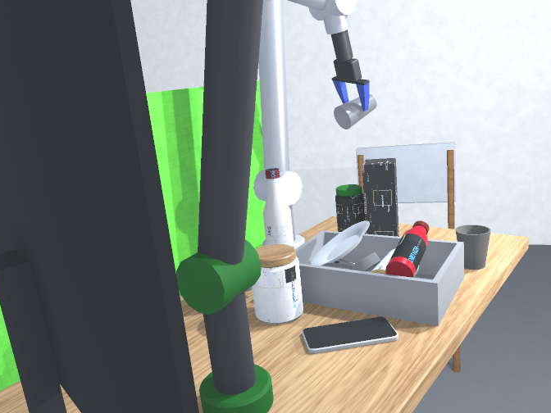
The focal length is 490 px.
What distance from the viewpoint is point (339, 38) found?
1189mm

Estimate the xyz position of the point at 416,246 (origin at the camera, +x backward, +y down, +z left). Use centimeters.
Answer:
(-85.4, 6.9, -24.6)

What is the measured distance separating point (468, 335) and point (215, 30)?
207.3 centimetres

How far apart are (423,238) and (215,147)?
50.4 centimetres

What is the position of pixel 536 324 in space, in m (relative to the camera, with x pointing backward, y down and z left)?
(-2.208, 0.533, -1.175)

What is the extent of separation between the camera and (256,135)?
1426 millimetres

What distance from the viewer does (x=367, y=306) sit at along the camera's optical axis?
2.795ft

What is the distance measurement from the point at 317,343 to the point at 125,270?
56.4 centimetres

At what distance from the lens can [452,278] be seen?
33.98 inches

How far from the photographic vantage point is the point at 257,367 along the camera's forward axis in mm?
667

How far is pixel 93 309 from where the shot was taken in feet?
1.03

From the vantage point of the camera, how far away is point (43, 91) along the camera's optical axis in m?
0.28

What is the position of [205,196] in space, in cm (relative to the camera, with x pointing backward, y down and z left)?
(-54.4, -1.2, 7.9)

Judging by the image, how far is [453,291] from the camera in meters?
0.88

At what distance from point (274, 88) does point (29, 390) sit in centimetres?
78.9

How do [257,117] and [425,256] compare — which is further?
[257,117]

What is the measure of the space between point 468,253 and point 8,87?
877mm

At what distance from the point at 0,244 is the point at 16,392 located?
0.31 meters

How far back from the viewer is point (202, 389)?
63.1 cm

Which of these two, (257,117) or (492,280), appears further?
(257,117)
